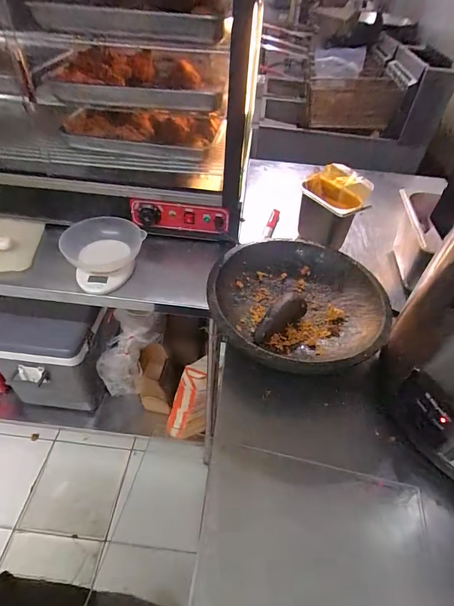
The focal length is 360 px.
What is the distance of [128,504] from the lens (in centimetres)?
124.6

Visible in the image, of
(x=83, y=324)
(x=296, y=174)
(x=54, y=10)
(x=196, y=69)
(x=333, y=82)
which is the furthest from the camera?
(x=333, y=82)

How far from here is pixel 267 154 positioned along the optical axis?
168.8cm

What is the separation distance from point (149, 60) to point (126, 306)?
0.571m

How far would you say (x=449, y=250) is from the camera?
1.666 ft

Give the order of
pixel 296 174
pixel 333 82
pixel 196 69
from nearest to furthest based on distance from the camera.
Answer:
pixel 196 69 < pixel 296 174 < pixel 333 82

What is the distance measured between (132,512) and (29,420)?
1.651 feet

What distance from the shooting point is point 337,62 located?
1543 mm

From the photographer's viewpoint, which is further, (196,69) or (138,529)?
(138,529)

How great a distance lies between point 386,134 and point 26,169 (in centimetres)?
143.6

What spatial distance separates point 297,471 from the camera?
0.551 metres

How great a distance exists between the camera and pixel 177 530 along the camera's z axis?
1.200 meters

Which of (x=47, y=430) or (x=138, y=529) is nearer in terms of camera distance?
(x=138, y=529)

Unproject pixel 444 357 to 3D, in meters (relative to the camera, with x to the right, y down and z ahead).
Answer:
(0.324, 0.081, 0.537)

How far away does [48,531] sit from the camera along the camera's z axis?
46.73 inches

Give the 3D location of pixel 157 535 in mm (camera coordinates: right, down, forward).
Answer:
(-232, 768, 1195)

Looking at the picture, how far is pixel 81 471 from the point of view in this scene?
4.344 ft

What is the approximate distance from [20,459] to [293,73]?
2.493 meters

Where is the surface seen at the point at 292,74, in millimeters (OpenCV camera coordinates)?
(408, -1422, 2252)

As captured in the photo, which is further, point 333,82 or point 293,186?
point 333,82

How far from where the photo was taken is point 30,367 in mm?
1126

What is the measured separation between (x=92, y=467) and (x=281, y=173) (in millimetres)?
1281

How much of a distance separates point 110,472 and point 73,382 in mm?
365
